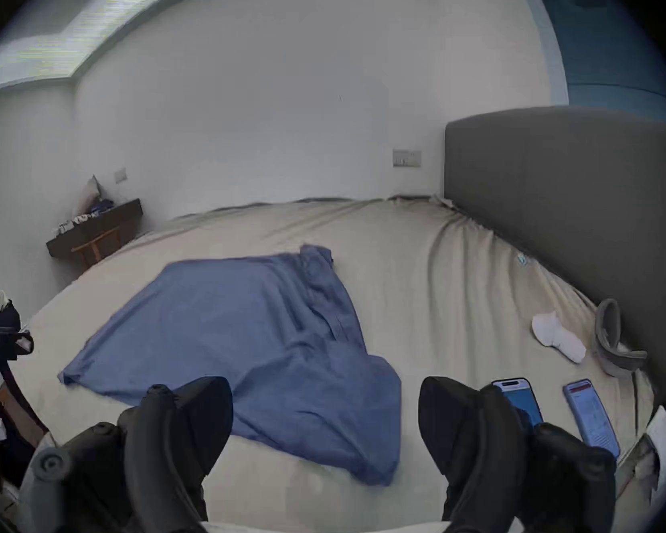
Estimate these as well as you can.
Compute the depth of point x=219, y=177 in camera coordinates. In inches, please. 52.6 inches
Need depth of point x=378, y=118 from the camera. In inches, please. 45.6 inches
Estimate the camera's range to point x=358, y=434. In inches, please. 8.2 inches
As seen in the photo, which lies farther from the camera: point x=452, y=355 or point x=292, y=204? point x=292, y=204
Is point x=491, y=201 less than 69 inches from the camera? Yes or no? yes
